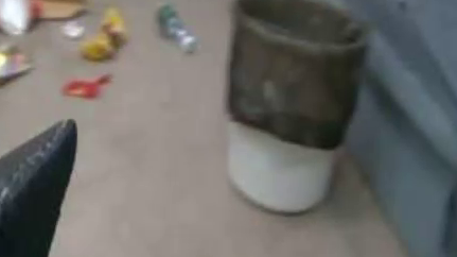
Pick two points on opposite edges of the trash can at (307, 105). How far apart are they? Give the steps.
Real size ≈ 21.9 cm
Edges: (227, 98), (352, 109)
Size in pixels = √((352 − 227)² + (109 − 98)²) = 125 px
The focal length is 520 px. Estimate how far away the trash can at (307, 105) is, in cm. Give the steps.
Distance from the camera = focal length × real size / size in pixels = 520 × 21.9 / 125 = 91.1 cm
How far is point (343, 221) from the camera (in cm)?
97.4
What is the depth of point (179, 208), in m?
0.919
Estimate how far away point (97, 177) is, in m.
0.948
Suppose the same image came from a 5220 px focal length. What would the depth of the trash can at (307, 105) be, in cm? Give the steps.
Distance from the camera = focal length × real size / size in pixels = 5220 × 21.9 / 125 = 914.5 cm
